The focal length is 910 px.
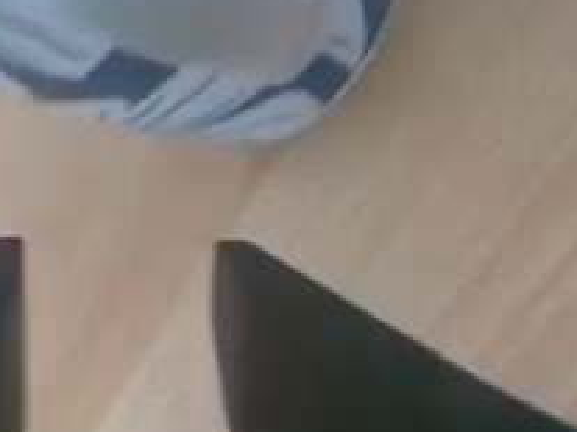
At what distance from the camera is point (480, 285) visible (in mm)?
197

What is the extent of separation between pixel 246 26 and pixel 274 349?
5.5cm

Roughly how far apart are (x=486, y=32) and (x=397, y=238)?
0.05 meters

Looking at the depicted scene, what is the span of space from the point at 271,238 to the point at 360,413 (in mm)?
147

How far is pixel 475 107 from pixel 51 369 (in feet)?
0.42

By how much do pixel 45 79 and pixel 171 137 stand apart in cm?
9.8

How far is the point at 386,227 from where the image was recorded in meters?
0.21

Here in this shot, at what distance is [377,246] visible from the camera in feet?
0.68

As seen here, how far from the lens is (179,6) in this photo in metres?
0.12

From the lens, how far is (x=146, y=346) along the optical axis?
233 millimetres

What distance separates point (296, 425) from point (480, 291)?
0.380 feet

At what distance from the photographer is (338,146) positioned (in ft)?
0.71

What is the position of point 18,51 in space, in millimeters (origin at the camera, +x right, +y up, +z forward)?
(-40, 25, 133)

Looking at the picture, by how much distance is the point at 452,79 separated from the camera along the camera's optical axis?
0.21 metres

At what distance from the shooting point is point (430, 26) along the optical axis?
0.21 meters

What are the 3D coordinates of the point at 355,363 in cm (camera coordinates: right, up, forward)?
(0.5, -1.2, 8.0)

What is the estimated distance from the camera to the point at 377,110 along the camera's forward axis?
214 millimetres

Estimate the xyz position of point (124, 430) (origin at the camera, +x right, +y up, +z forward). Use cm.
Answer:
(-4.1, -5.3, 23.2)
